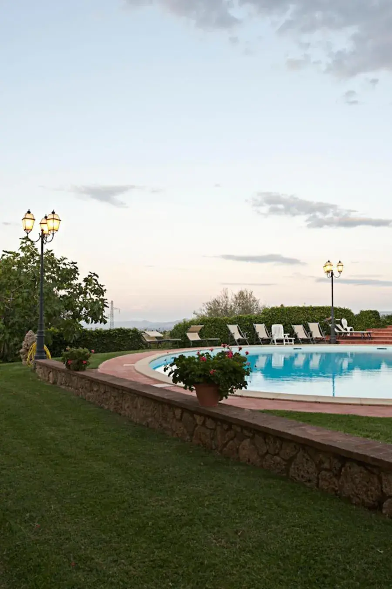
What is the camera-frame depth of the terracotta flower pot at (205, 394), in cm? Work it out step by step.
Edge pixels: (196, 395), (219, 395)
True size across the line of sight ≈ 23.9 cm
Size in pixels = 219 - 196 = 23 px
Focal length ≈ 450 px
Depth = focal length * true size / size in pixels = 450 * 23.9 / 23 = 467.6 cm
